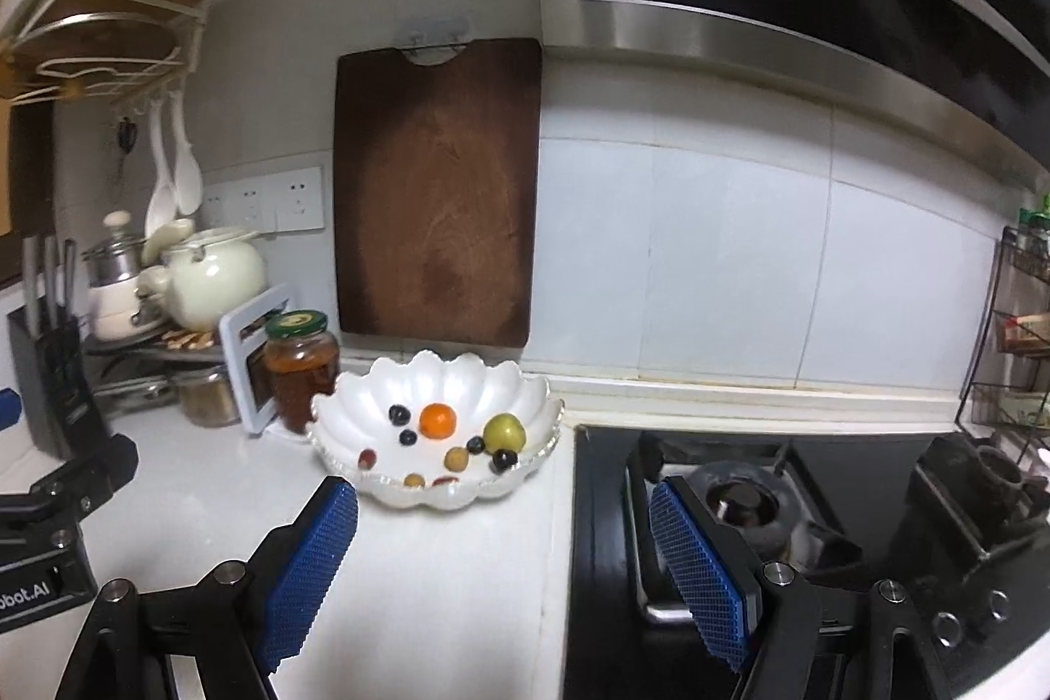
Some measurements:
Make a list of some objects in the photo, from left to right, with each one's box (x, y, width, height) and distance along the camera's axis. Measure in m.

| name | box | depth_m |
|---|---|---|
| cream teapot | [138, 227, 129, 105] | 0.473 |
| white spoon | [144, 96, 33, 141] | 0.491 |
| white spoon | [170, 88, 33, 127] | 0.478 |
| glass jar | [173, 365, 68, 63] | 0.509 |
| glass jar | [263, 310, 76, 123] | 0.494 |
| white scalloped bowl | [306, 351, 258, 159] | 0.508 |
| wooden cutting board | [333, 38, 209, 309] | 0.502 |
| orange fruit | [418, 403, 39, 37] | 0.517 |

